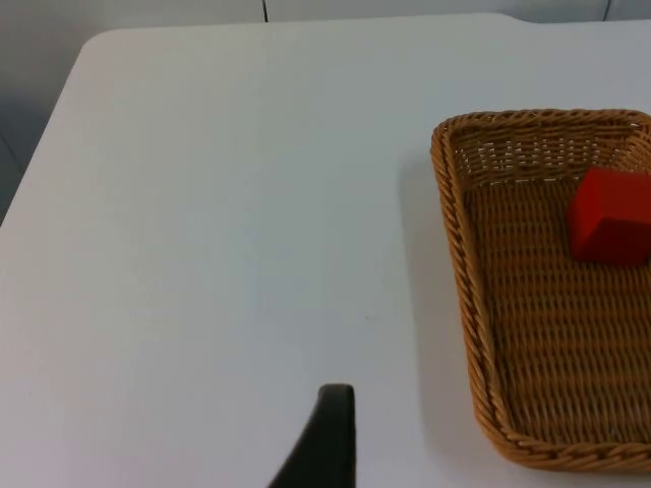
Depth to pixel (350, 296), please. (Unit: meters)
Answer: 0.487 meters
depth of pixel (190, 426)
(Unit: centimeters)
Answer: 42.5 centimeters
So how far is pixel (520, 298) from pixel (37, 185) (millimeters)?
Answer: 443 millimeters
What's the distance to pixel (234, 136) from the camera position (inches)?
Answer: 24.5 inches
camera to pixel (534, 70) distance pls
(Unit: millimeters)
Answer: 667 millimeters
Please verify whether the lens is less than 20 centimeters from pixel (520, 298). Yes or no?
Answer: no
